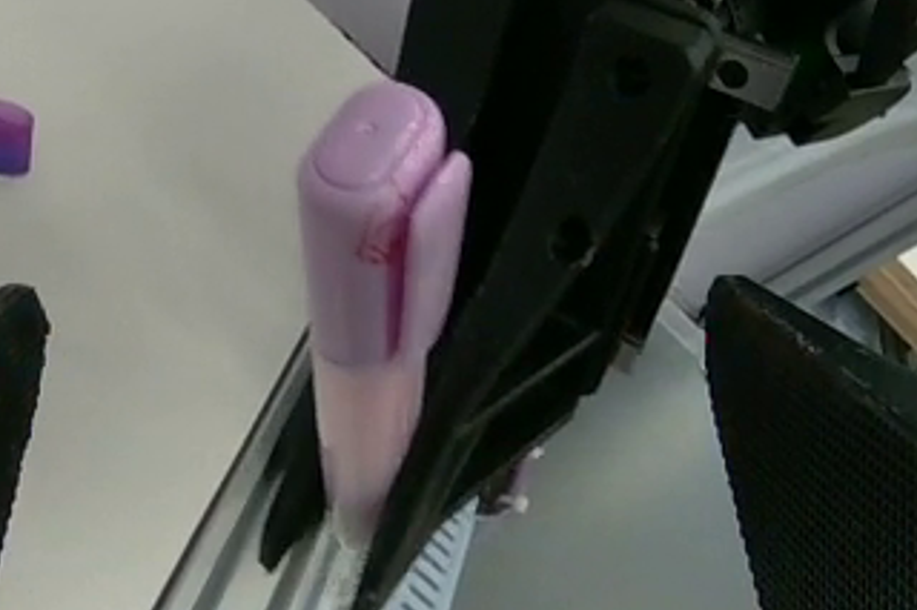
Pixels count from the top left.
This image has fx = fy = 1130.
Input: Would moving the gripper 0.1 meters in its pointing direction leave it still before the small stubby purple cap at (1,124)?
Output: Yep.
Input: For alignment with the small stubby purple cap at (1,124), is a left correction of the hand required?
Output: Yep.
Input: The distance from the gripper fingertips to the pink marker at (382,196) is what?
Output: 0.022 meters.
